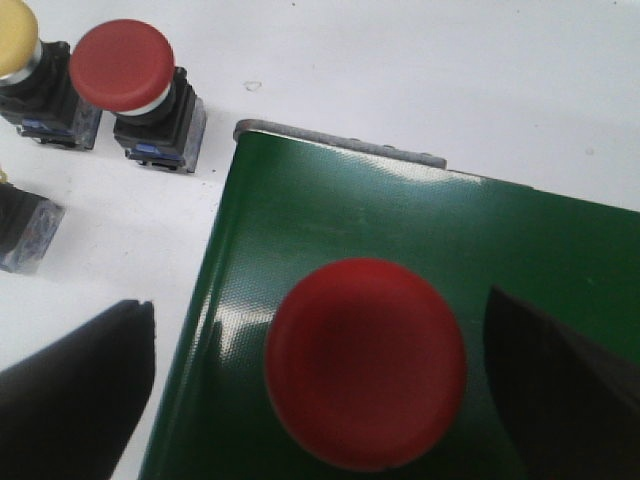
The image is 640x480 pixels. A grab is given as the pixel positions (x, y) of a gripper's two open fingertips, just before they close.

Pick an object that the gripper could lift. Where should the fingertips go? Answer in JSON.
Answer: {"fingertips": [[143, 17], [147, 192]]}

